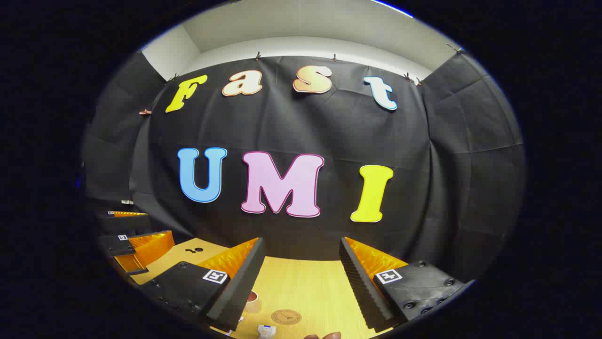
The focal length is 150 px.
Question: The spot at pixel (385, 156) is less than 50 in from camera, true?
Answer: yes

Question: i need the depth for the spot at pixel (196, 173)
I need it in inches. Reply in plain English.
Answer: The spot at pixel (196, 173) lies at roughly 25.1 in from the camera.

Question: How far away from the viewer does the spot at pixel (236, 242) sit, in inches? Reply in plain English.
Answer: In camera coordinates, the spot at pixel (236, 242) has a depth of 26.7 in.

Question: How far away does the spot at pixel (425, 148) sit from the point where this was shot, in inches? Reply in plain English.
Answer: The camera is separated from the spot at pixel (425, 148) by 24.5 in.

